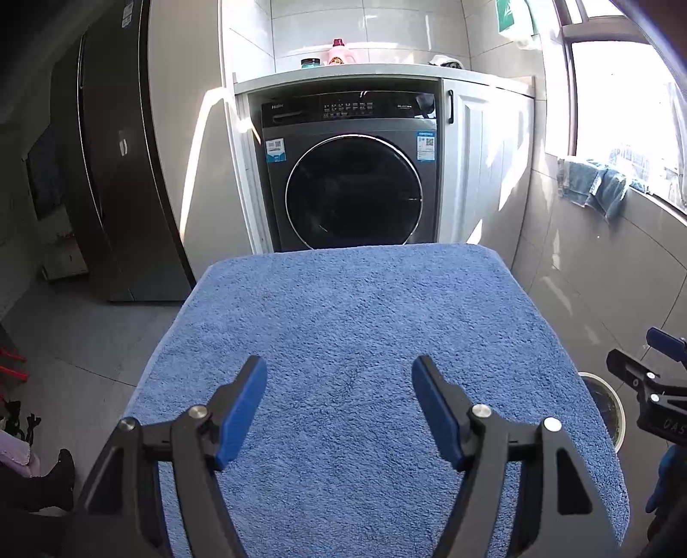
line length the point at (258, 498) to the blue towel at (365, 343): 218 mm
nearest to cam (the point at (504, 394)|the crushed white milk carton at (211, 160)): No crushed white milk carton in this image
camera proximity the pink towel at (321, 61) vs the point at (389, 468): No pink towel in view
